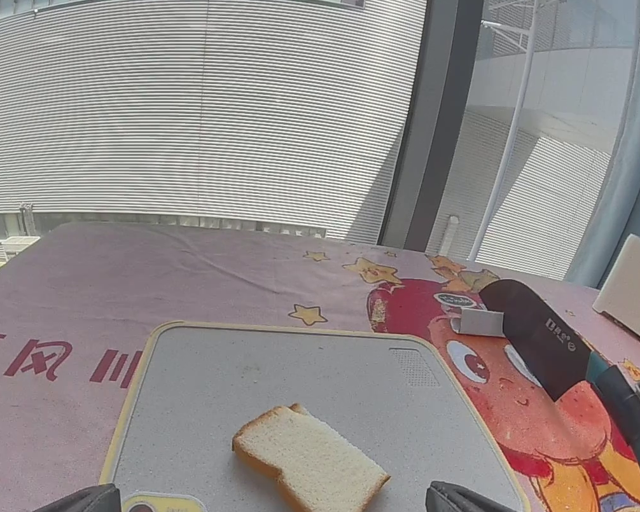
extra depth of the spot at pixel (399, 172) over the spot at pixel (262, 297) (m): 0.583
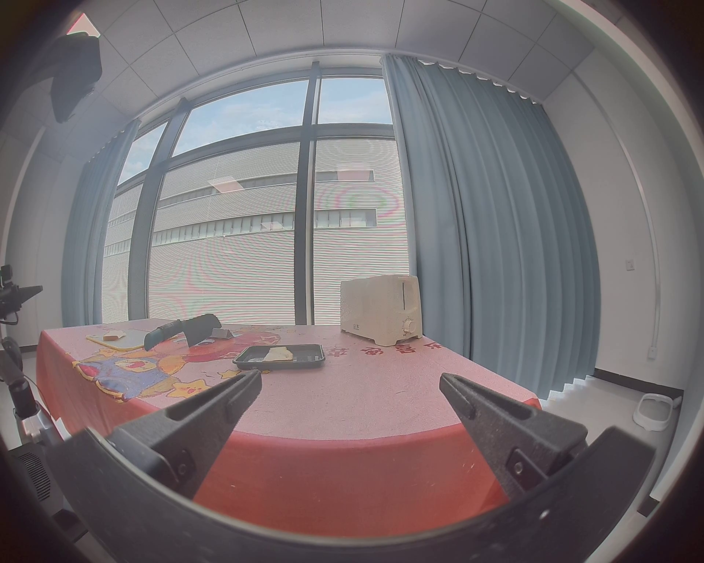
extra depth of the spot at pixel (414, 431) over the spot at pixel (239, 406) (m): 0.066
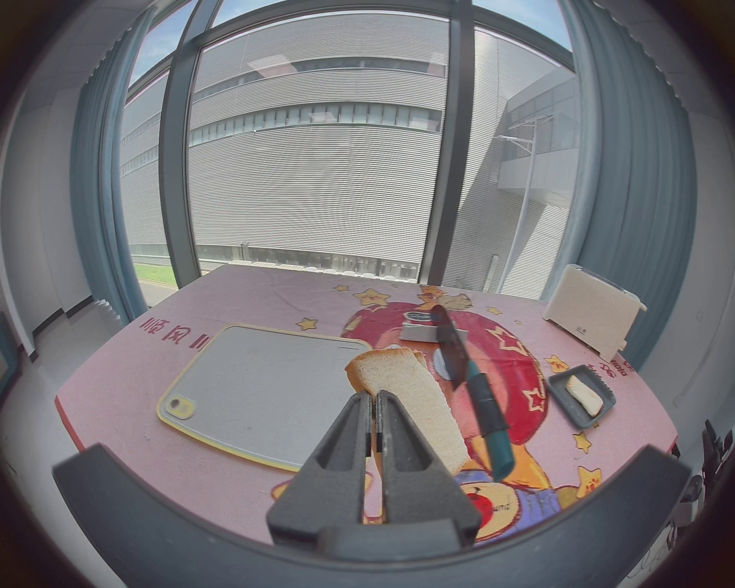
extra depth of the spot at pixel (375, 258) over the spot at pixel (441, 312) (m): 0.607
